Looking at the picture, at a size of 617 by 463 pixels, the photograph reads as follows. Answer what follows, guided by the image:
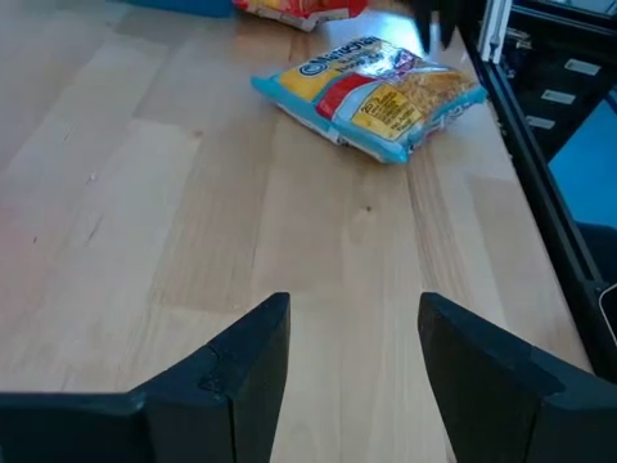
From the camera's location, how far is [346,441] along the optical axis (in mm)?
174

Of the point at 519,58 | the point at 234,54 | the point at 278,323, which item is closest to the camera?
the point at 278,323

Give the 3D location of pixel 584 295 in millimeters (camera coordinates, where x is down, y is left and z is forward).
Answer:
(38, -162, 241)

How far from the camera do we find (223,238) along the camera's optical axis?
228 mm

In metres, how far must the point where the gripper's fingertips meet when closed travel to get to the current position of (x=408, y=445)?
0.105

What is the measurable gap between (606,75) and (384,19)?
0.314 metres

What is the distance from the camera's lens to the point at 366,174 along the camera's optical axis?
285 mm

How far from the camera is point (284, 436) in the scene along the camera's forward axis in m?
0.171

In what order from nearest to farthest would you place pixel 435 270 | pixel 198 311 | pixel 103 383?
pixel 103 383 < pixel 198 311 < pixel 435 270

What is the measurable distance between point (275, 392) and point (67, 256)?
163 mm

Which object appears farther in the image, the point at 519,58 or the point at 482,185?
the point at 519,58

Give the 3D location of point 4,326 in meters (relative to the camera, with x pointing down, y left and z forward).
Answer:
(0.040, 0.129, 0.177)

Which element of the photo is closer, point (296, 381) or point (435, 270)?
point (296, 381)

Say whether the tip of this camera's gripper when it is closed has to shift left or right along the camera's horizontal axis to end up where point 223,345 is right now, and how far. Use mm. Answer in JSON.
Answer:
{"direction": "left", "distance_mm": 27}

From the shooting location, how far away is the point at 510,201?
29.8cm

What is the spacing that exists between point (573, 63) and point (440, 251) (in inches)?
17.32

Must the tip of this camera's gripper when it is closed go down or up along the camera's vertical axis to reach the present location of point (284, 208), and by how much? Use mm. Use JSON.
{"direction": "up", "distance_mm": 34}

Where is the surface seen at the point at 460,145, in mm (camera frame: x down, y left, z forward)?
(-68, -121, 330)

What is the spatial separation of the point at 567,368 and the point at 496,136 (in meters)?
0.324

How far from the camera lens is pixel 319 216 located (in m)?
0.252

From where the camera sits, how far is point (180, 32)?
13.92 inches

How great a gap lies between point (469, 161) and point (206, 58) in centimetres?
22.5

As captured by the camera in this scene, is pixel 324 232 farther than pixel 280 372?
Yes

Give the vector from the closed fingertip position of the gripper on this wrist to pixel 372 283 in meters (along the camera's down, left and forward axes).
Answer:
(0.008, -0.023, 0.119)

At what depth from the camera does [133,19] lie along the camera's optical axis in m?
0.352

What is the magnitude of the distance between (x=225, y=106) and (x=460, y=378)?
0.268 metres

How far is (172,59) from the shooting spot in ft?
1.071
